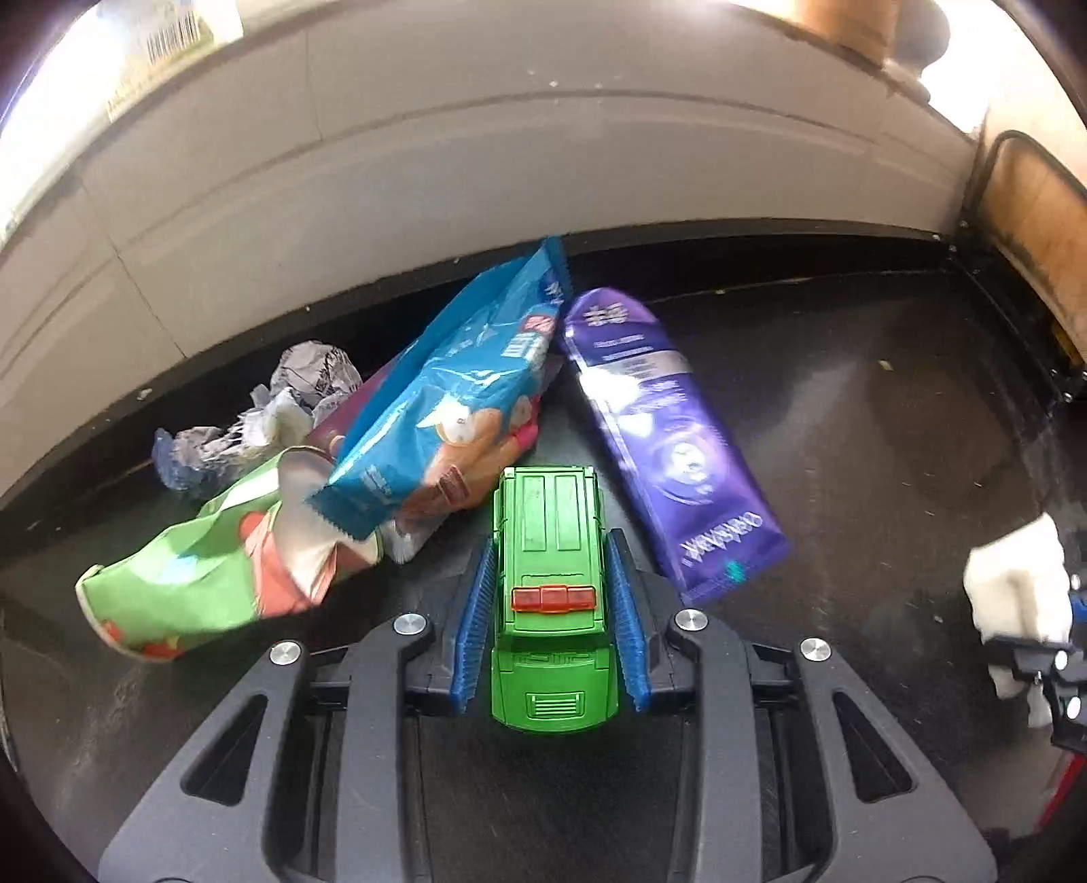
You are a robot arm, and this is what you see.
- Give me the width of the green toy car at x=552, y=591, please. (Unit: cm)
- 2.8cm
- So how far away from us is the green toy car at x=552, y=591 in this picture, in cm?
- 9.7cm
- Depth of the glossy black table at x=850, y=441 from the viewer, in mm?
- 168mm
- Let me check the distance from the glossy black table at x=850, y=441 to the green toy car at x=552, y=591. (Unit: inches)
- 6.7in
